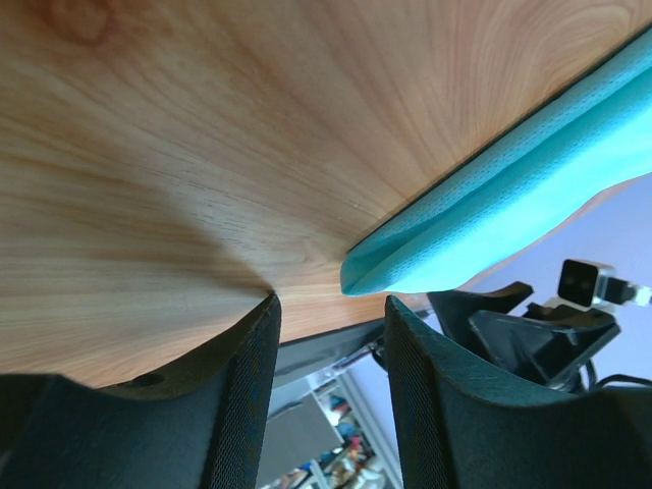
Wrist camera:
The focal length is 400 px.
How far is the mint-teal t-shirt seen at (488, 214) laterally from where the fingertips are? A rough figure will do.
Right: 5 cm.
